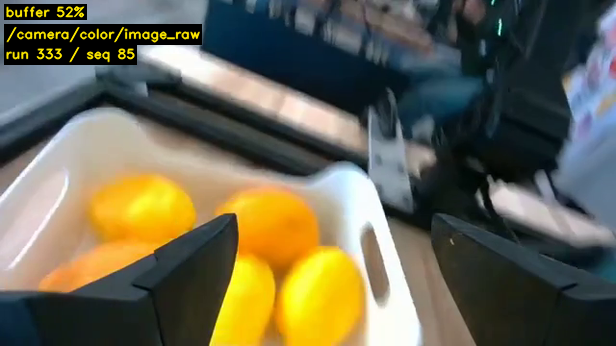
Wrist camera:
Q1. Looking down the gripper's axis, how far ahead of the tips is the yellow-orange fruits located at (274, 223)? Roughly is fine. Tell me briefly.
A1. About 9 cm, forward only.

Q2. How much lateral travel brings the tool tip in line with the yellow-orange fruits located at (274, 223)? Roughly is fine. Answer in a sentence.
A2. I'd say 3 cm left.

